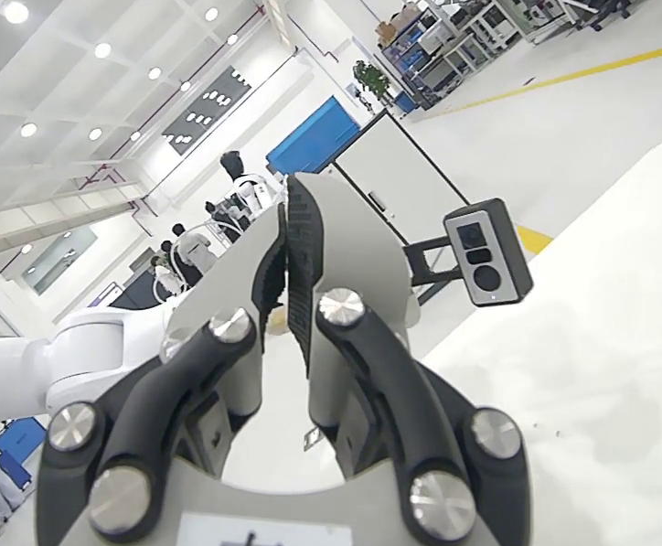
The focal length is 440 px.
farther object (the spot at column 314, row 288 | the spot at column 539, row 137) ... spot at column 539, row 137
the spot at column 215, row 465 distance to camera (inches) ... 3.5
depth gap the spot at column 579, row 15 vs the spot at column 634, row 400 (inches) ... 145.9
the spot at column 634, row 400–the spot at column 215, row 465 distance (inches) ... 14.2
